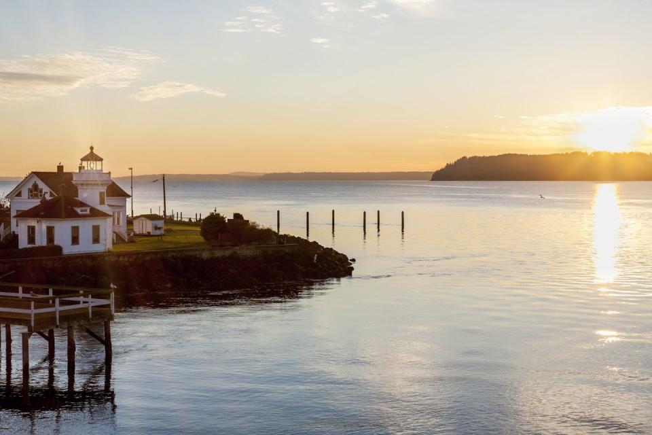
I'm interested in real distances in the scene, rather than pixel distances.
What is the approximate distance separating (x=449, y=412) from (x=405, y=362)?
7864 millimetres

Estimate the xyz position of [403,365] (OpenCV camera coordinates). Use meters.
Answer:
(3.75, 7.18, 36.50)

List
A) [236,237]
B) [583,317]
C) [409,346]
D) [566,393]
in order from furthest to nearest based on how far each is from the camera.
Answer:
[236,237], [583,317], [409,346], [566,393]

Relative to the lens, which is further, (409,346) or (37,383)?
(409,346)

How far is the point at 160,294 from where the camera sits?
56.0 meters

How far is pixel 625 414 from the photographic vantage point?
29.1 m

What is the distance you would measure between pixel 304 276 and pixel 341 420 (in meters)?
38.7

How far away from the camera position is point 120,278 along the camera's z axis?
5622 centimetres

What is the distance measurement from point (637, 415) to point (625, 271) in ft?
153

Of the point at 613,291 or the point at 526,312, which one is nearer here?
the point at 526,312

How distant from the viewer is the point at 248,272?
6419 centimetres

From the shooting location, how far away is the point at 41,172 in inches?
2638

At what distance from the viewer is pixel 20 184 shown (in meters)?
65.3

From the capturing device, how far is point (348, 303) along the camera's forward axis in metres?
54.4

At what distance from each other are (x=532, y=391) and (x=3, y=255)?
3897 cm

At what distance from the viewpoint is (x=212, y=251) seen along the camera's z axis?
63344 millimetres

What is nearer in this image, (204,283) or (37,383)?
(37,383)

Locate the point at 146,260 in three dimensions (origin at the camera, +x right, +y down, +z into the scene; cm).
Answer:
(-1409, 338, 5888)

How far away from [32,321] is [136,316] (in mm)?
16930

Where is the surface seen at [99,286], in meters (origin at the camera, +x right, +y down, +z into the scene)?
(-16.42, 5.00, 54.41)

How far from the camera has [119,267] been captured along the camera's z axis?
56844mm

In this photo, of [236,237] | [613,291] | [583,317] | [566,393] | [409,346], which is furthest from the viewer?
[236,237]

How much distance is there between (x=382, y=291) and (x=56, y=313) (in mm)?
32516
